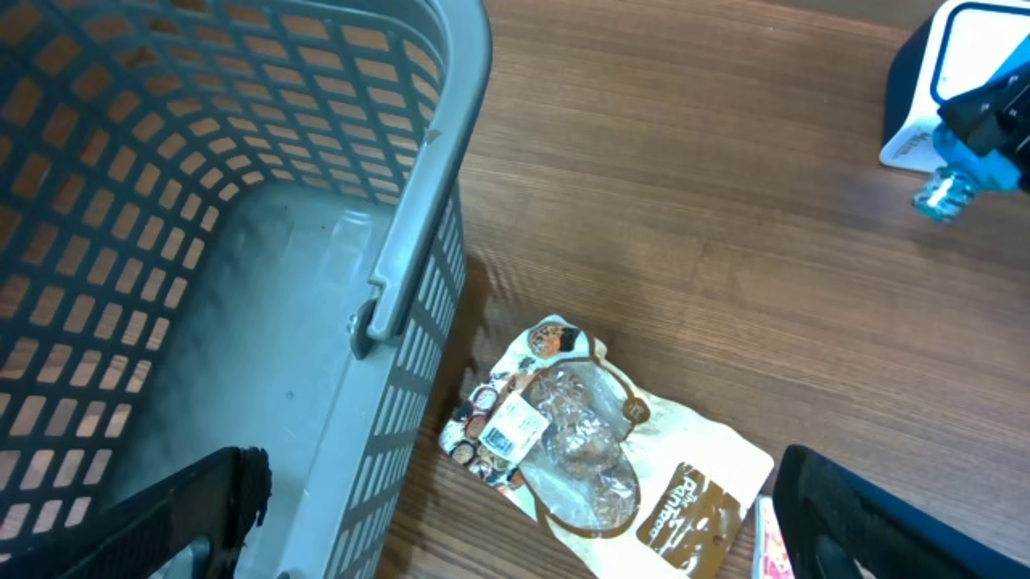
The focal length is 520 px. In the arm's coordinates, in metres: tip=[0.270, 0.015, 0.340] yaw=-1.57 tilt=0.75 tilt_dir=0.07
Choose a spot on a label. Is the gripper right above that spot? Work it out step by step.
Label: at (517, 425)
Spot straight below the gripper: (539, 454)
Offset right in the image: about -0.017 m
Offset up in the image: about 0.023 m
Image right, in the arm's axes = (cos(yaw), sin(yaw)) = (cos(-1.57), sin(-1.57)) = (0.001, -1.000)
Image up, in the arm's axes = (-sin(yaw), cos(yaw)) = (1.000, 0.001)
Move = offset right * image right + offset up * image up = -0.017 * (0.001, -1.000) + 0.023 * (1.000, 0.001) = (0.023, 0.017) m
New position = tip + move = (0.270, 0.015) + (0.023, 0.017) = (0.293, 0.032) m
Distance to move = sqrt(0.023^2 + 0.017^2) = 0.029 m
Lined up (within 0.02 m)? 0.029 >= 0.02, so no
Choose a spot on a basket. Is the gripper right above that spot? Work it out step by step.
Basket: at (234, 134)
Spot straight below the gripper: (539, 454)
Offset right in the image: about -0.241 m
Offset up in the image: about 0.243 m
Image right, in the arm's axes = (cos(yaw), sin(yaw)) = (cos(-1.57), sin(-1.57)) = (0.001, -1.000)
Image up, in the arm's axes = (-sin(yaw), cos(yaw)) = (1.000, 0.001)
Move = offset right * image right + offset up * image up = -0.241 * (0.001, -1.000) + 0.243 * (1.000, 0.001) = (0.243, 0.241) m
New position = tip + move = (0.270, 0.015) + (0.243, 0.241) = (0.513, 0.256) m
Distance to move = sqrt(0.243^2 + 0.241^2) = 0.342 m
Lined up (within 0.02 m)? 0.342 >= 0.02, so no
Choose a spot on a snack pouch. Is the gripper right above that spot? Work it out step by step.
Snack pouch: at (634, 476)
Spot straight below the gripper: (539, 454)
Offset right in the image: about 0.074 m
Offset up in the image: about -0.016 m
Image right, in the arm's axes = (cos(yaw), sin(yaw)) = (cos(-1.57), sin(-1.57)) = (0.001, -1.000)
Image up, in the arm's axes = (-sin(yaw), cos(yaw)) = (1.000, 0.001)
Move = offset right * image right + offset up * image up = 0.074 * (0.001, -1.000) + (-0.016) * (1.000, 0.001) = (-0.016, -0.074) m
New position = tip + move = (0.270, 0.015) + (-0.016, -0.074) = (0.254, -0.059) m
Distance to move = sqrt((-0.016)^2 + (-0.074)^2) = 0.076 m
Lined up (within 0.02 m)? 0.076 >= 0.02, so no
